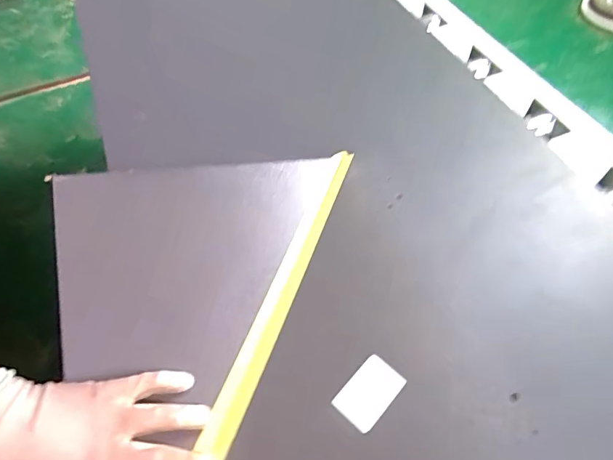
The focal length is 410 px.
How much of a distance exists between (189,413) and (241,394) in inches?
2.04

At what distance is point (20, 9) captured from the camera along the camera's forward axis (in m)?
2.128

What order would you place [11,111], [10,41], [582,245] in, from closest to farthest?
[582,245] → [11,111] → [10,41]

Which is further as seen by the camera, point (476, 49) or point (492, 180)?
point (476, 49)

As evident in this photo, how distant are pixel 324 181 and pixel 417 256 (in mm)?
151

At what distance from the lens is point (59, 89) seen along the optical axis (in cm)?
180.0

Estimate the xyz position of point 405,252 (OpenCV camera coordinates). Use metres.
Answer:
(0.124, 0.028, 0.510)

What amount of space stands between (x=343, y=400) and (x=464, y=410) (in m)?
0.116

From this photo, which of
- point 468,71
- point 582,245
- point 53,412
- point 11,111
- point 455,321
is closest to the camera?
point 53,412

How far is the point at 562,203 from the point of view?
0.544 meters

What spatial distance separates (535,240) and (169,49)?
131.8 centimetres

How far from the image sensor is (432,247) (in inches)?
19.96

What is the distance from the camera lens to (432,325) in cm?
45.9

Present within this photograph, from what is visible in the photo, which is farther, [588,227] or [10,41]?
[10,41]

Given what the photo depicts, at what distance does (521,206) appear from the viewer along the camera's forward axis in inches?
21.13

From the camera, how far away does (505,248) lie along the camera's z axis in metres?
0.504

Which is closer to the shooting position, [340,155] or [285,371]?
[285,371]

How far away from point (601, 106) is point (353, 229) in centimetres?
184.8

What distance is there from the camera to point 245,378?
1.295 ft

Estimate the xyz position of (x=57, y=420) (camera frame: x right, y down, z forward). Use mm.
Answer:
(-186, 142, 303)

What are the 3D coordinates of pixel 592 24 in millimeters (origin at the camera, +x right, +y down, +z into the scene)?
(1526, -1096, 2202)

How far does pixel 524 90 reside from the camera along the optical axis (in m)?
0.720

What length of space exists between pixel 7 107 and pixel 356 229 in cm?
194.1
